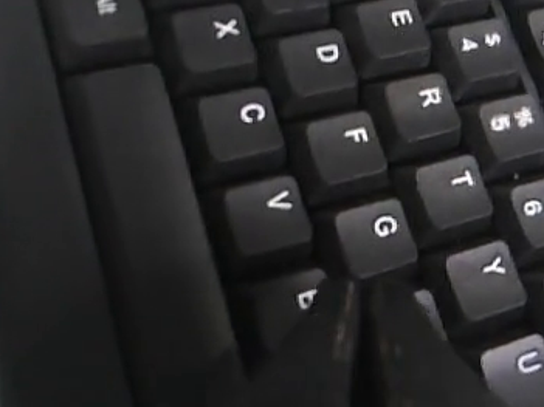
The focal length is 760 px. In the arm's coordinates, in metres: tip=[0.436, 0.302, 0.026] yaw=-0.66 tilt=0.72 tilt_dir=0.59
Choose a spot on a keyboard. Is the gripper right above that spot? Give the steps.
Keyboard: pixel (259, 59)
Spot straight below the gripper: (330, 380)
Gap right in the image ~ -0.015 m
Gap up in the image ~ 0.064 m
Image right, in the arm's axes = (cos(yaw), sin(yaw)) = (cos(-0.66), sin(-0.66)) = (0.790, -0.613)
Image up, in the arm's axes = (-sin(yaw), cos(yaw)) = (0.613, 0.790)
Move = gap right * image right + gap up * image up = -0.015 * (0.790, -0.613) + 0.064 * (0.613, 0.790) = (0.027, 0.060) m
Goal = tip + move = (0.436, 0.302) + (0.027, 0.060) = (0.463, 0.362) m
Distance to move = sqrt(0.027**2 + 0.060**2) = 0.066 m
Lined up (within 0.02 m)? 0.066 >= 0.02, so no
